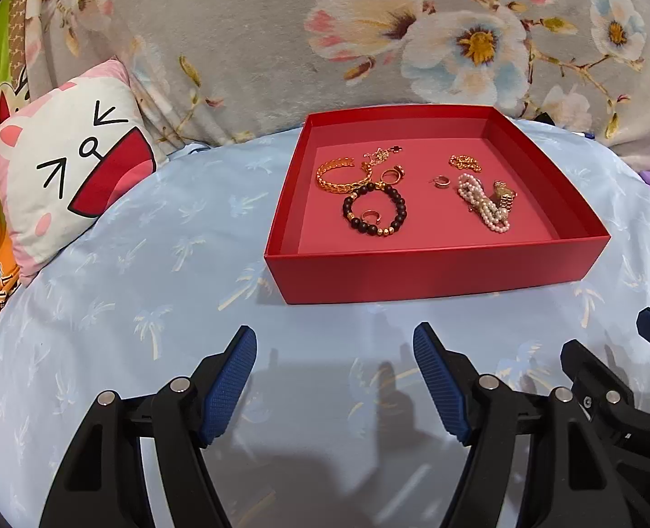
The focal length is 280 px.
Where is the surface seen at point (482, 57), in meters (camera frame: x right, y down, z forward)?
(0.245, -0.320, 0.292)

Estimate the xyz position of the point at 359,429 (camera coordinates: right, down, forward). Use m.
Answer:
(0.017, 0.083, 0.122)

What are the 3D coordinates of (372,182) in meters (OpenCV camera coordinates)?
(0.048, -0.083, 0.273)

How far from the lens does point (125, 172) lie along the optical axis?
0.367 metres

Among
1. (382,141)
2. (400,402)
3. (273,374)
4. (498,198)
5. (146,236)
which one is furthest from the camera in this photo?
(382,141)

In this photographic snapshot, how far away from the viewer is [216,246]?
0.823ft

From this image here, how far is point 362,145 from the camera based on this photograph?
32.8 cm

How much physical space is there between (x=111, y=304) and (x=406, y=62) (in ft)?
1.644

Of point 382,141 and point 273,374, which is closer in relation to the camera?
point 273,374

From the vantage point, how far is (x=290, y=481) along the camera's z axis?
0.105 meters

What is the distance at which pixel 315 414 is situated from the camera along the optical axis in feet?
0.432

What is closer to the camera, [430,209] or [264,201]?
[430,209]

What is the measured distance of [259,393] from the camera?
0.470 ft

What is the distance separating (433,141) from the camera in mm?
312

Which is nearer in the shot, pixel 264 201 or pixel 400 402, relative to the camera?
pixel 400 402

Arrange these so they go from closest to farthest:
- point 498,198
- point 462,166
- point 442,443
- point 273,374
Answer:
point 442,443 < point 273,374 < point 498,198 < point 462,166

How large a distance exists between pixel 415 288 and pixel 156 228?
303mm

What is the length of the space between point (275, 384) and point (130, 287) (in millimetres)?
186

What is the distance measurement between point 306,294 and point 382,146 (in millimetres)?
232

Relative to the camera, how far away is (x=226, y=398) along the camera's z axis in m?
0.080

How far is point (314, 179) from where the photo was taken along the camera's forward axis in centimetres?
29.0

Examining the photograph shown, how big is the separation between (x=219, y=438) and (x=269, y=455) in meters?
0.030

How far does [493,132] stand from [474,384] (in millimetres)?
340
